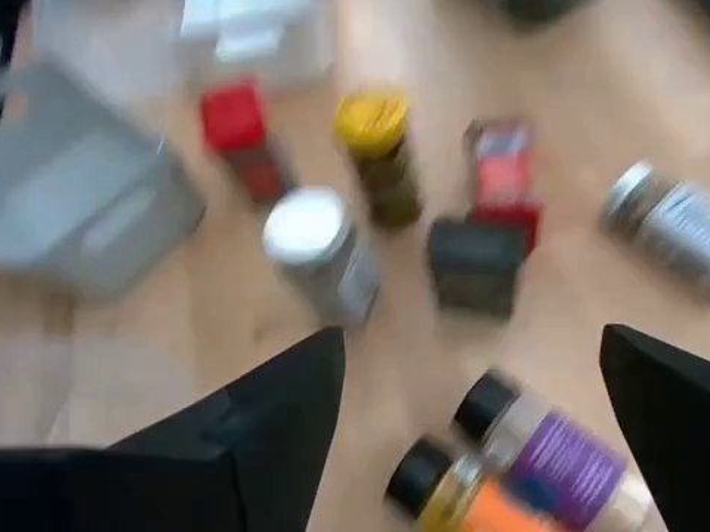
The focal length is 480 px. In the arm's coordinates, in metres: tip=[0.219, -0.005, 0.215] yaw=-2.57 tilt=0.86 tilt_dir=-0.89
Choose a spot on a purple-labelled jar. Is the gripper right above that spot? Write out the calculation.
Purple-labelled jar: at (565, 473)
Spot straight below the gripper: (486, 453)
Error right in the image ≈ 0.042 m
Error up in the image ≈ -0.012 m
Image right, in the arm's axes = (cos(yaw), sin(yaw)) = (cos(-2.57), sin(-2.57)) = (-0.841, -0.541)
Image up, in the arm's axes = (-sin(yaw), cos(yaw)) = (0.541, -0.841)
Move = error right × image right + error up × image up = 0.042 × (-0.841, -0.541) + (-0.012) × (0.541, -0.841) = (-0.042, -0.013) m
New position = tip + move = (0.219, -0.005) + (-0.042, -0.013) = (0.177, -0.018) m
Length of the move = √((-0.042)² + (-0.013)²) = 0.044 m
Lined up (within 0.02 m)? 0.044 ≥ 0.02, so no
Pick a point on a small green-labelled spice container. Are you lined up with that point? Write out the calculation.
Small green-labelled spice container: at (477, 250)
Spot straight below the gripper: (486, 453)
Error right in the image ≈ 0.002 m
Error up in the image ≈ 0.107 m
Image right, in the arm's axes = (cos(yaw), sin(yaw)) = (cos(-2.57), sin(-2.57)) = (-0.841, -0.541)
Image up, in the arm's axes = (-sin(yaw), cos(yaw)) = (0.541, -0.841)
Move = error right × image right + error up × image up = 0.002 × (-0.841, -0.541) + 0.107 × (0.541, -0.841) = (0.056, -0.091) m
New position = tip + move = (0.219, -0.005) + (0.056, -0.091) = (0.275, -0.096) m
Length of the move = √(0.056² + (-0.091)²) = 0.107 m
Lined up (within 0.02 m)? 0.107 ≥ 0.02, so no
